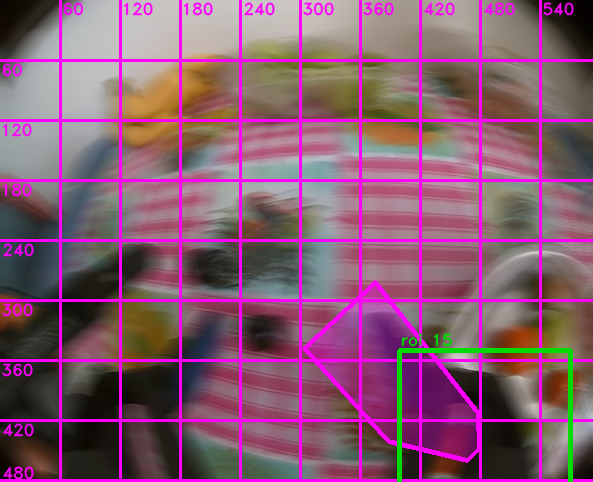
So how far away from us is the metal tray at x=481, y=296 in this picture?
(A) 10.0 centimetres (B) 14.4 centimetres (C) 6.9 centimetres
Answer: A
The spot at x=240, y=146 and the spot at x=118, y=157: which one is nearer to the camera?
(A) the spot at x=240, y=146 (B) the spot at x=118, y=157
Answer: A
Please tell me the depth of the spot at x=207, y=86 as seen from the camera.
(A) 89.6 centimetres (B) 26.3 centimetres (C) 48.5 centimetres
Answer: B
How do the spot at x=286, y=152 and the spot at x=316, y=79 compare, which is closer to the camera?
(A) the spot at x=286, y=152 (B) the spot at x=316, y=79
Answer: B
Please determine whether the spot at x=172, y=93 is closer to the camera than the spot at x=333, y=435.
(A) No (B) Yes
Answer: A
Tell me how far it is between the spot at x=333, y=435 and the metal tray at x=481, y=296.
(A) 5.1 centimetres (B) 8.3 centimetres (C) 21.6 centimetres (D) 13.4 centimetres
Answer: D
